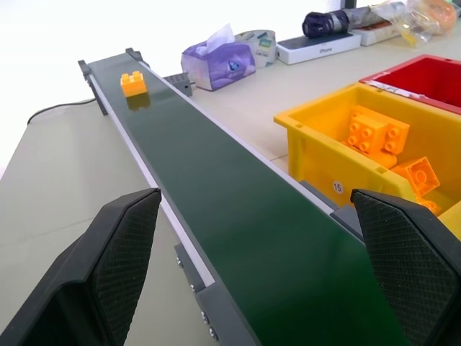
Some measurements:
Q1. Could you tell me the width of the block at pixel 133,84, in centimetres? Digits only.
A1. 3.3

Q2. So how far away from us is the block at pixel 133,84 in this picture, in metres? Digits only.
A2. 0.386

